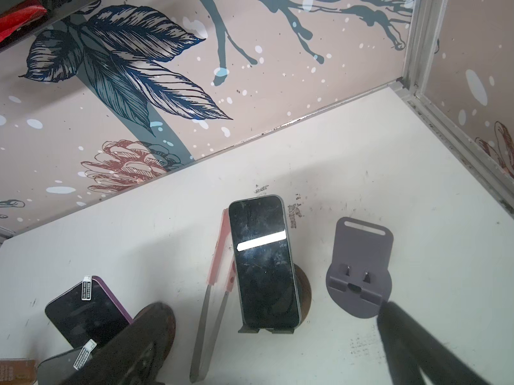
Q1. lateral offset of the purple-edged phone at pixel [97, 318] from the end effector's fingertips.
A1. 22.6 centimeters to the left

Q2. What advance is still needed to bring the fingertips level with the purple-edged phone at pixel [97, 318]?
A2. Approximately 11.9 centimeters

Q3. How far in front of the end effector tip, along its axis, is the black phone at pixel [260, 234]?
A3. Approximately 14.6 centimeters

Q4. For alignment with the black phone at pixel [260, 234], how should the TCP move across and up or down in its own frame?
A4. 1.5 centimeters to the left, 7.4 centimeters down

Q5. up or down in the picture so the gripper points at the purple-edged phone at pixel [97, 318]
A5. Down

